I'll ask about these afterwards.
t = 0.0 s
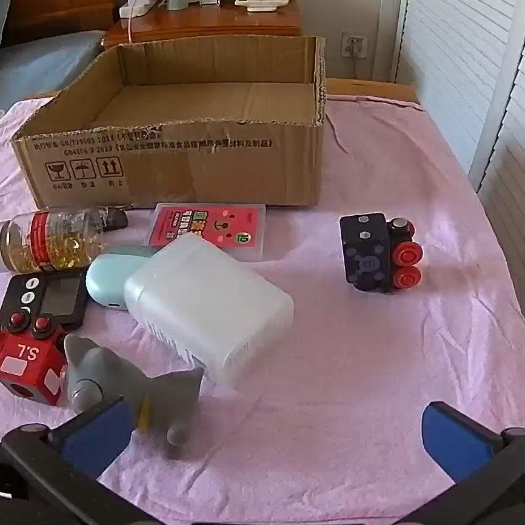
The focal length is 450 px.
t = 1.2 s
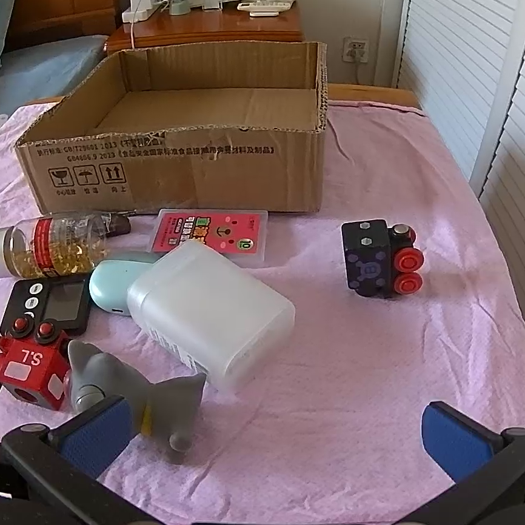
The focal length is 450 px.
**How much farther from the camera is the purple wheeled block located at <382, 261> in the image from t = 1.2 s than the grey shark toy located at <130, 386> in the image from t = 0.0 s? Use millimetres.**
72

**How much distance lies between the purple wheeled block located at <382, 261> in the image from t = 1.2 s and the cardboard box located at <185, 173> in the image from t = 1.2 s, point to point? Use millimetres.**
162

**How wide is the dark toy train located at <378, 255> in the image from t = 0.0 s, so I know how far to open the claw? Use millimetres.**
51

